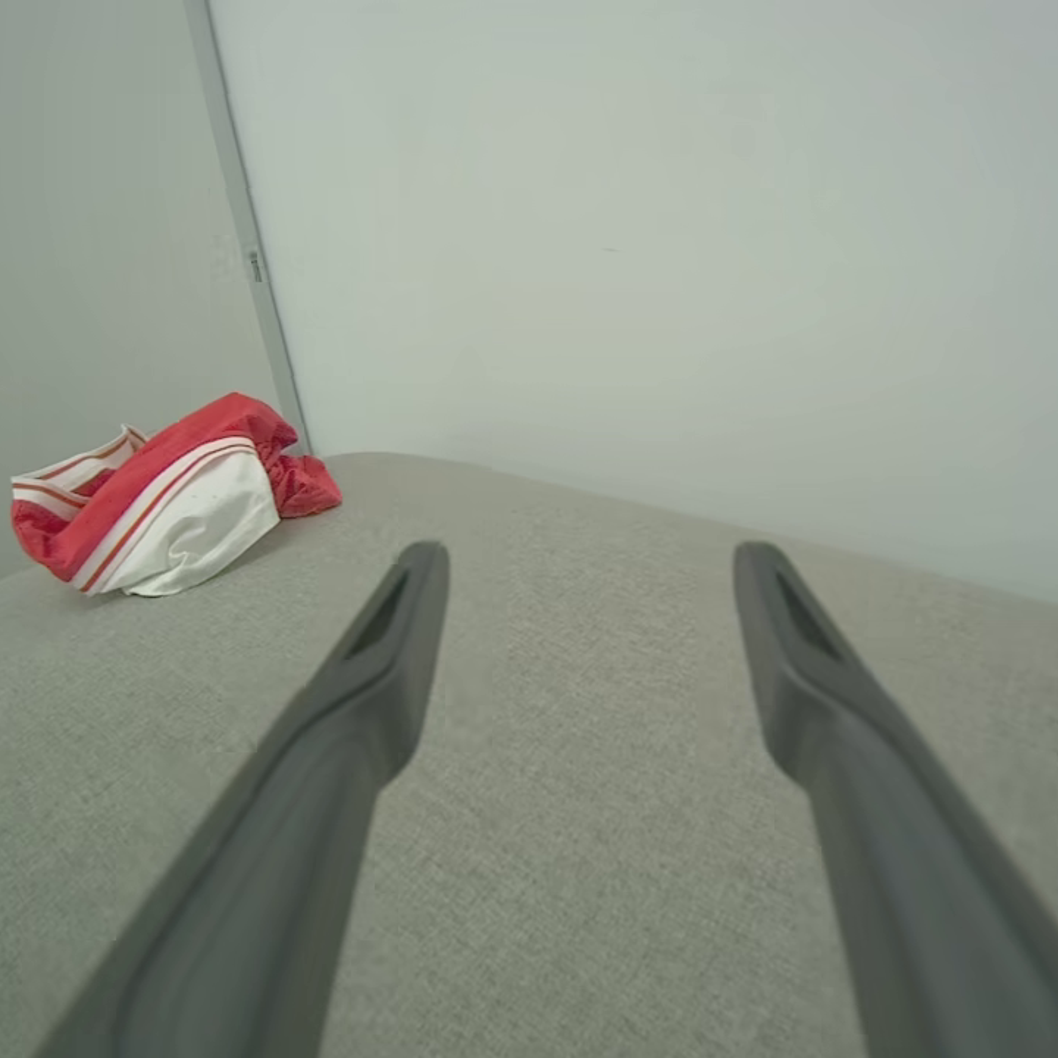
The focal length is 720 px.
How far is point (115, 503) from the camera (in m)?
0.46
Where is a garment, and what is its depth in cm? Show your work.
Location: (146, 512)
Endpoints: (40, 562), (296, 440)
Size in the image = sqrt((296 - 40)^2 + (562 - 440)^2) = 284 px
Physical size: about 19.8 cm
Depth = focal length * physical size / size in the image = 720 * 19.8 / 284 = 50.2 cm
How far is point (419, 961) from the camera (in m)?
0.22
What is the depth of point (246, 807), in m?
0.07
